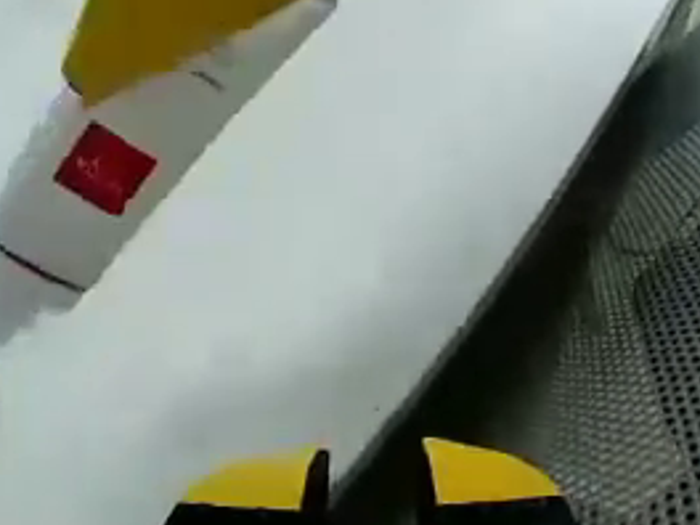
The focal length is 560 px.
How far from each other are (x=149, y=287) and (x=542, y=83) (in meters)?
0.168

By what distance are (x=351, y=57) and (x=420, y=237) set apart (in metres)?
0.092

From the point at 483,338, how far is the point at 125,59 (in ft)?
0.471

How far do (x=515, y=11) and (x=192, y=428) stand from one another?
0.213 metres

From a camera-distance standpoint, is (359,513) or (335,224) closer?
(359,513)

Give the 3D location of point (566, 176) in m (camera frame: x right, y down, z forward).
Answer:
(0.077, -0.029, 0.187)

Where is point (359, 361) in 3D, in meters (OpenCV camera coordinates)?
(0.003, 0.030, 0.169)

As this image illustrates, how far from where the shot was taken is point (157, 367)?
177 millimetres

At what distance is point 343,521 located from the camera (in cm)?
15.6

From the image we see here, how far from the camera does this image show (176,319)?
18.4 cm

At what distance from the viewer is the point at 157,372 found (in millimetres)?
176

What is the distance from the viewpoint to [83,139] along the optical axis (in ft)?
0.245

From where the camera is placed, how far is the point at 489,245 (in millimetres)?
179

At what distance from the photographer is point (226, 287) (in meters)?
0.187

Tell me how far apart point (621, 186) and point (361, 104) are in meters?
0.105

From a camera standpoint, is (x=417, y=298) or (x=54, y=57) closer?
(x=417, y=298)

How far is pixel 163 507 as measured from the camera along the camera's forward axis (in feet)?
0.513

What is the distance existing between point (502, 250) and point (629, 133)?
0.080 meters

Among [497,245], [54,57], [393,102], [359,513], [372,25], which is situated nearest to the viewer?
[359,513]

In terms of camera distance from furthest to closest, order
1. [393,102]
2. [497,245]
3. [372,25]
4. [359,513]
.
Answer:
1. [372,25]
2. [393,102]
3. [497,245]
4. [359,513]

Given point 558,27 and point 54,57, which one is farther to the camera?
point 54,57

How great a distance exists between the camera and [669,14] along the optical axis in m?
0.221

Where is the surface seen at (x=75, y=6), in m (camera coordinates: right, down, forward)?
(-0.169, -0.150, 0.285)
